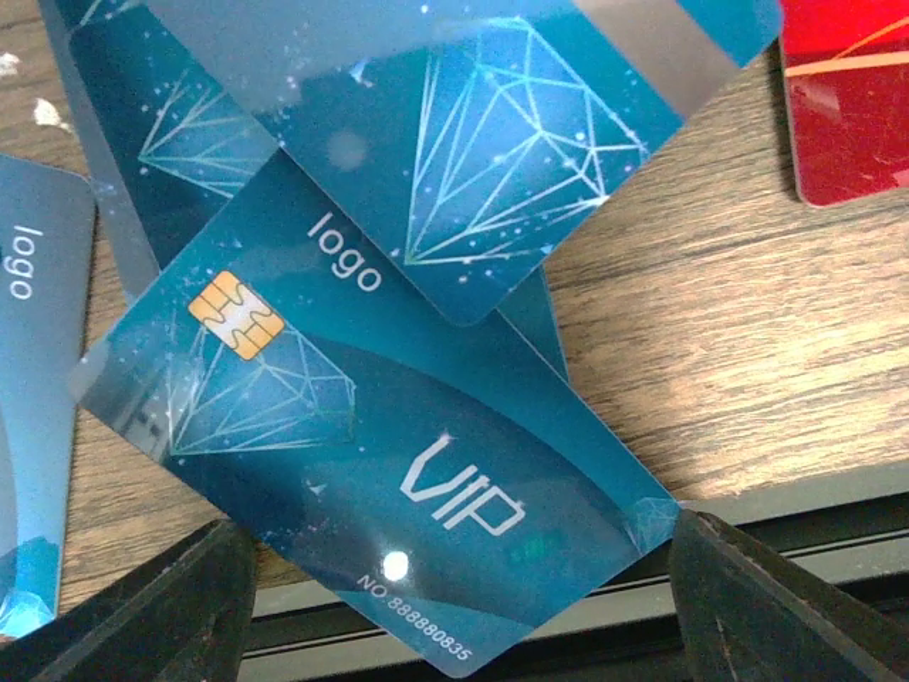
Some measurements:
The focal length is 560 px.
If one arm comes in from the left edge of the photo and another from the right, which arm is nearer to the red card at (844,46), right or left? right
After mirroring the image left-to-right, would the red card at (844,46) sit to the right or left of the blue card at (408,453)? left
